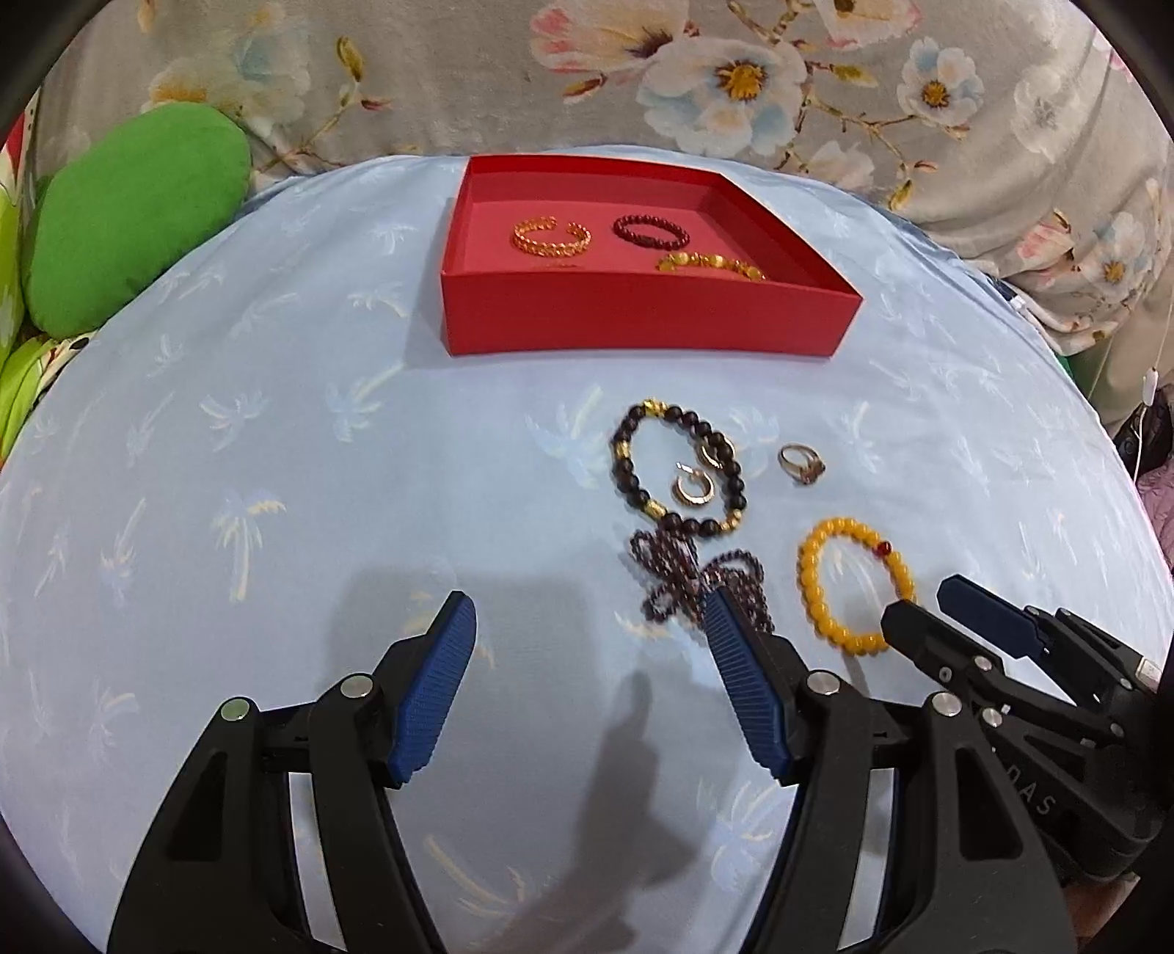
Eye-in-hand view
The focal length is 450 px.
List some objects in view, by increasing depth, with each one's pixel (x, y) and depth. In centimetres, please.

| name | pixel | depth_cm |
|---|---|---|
| dark brown bead necklace | [683, 585] | 15.6 |
| yellow stone bracelet | [817, 610] | 15.7 |
| red box | [497, 297] | 19.4 |
| gold ring | [807, 472] | 19.6 |
| gold bracelet | [519, 238] | 29.2 |
| gold bracelet | [670, 262] | 29.6 |
| dark red bead bracelet | [681, 239] | 32.6 |

